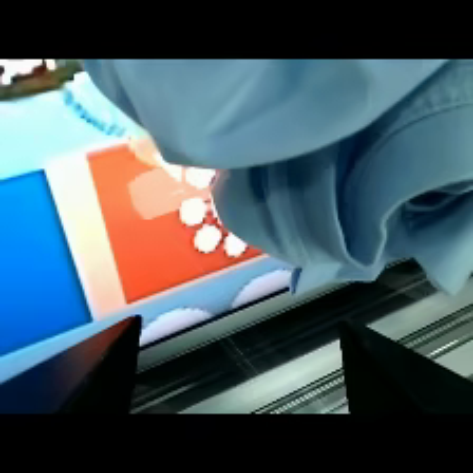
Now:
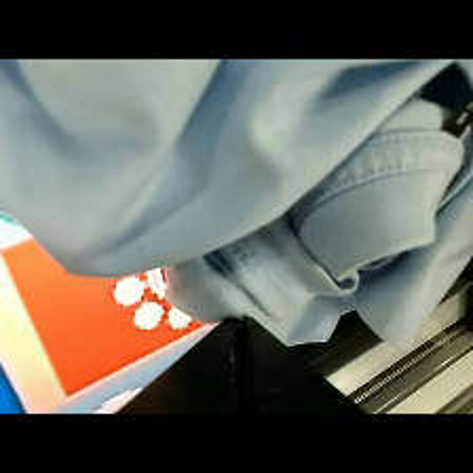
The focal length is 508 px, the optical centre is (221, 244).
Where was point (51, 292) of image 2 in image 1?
[125, 203]
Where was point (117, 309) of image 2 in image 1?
[180, 228]
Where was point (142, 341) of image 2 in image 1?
[199, 262]
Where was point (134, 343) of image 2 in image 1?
[191, 263]
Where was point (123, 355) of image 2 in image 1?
[181, 273]
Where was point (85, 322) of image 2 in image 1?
[151, 236]
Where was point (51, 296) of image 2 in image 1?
[125, 207]
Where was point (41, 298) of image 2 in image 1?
[115, 207]
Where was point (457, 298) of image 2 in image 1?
out of view
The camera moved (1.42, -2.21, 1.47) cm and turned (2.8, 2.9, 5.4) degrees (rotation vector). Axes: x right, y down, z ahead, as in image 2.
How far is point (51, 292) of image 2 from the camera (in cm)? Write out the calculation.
In image 1: (125, 203)
Lens distortion: small
With the camera's turn undone = (125, 203) rotated by (-2.8, -2.9, -5.4) degrees = (96, 238)
Disparity in y = 238 - 292 = -54 px
Pixels from centre = 238 - 244 = -6 px
Depth = (focal length * move down - pixels from centre * move ahead) / disparity = (508 * (-2.21) - (-6) * 1.47) / (-54) = (-1122.68 - (-8.82)) / (-54) = -1113.86 / (-54) = 20.6 cm
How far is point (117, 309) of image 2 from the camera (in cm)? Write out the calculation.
In image 1: (180, 228)
Lens distortion: small
With the camera's turn undone = (180, 228) rotated by (-2.8, -2.9, -5.4) degrees = (154, 258)
Disparity in y = 258 - 309 = -51 px
Pixels from centre = 258 - 244 = 14 px
Depth = (focal length * move down - pixels from centre * move ahead) / disparity = (508 * (-2.21) - 14 * 1.47) / (-51) = (-1122.68 - 20.58) / (-51) = -1143.26 / (-51) = 22.4 cm
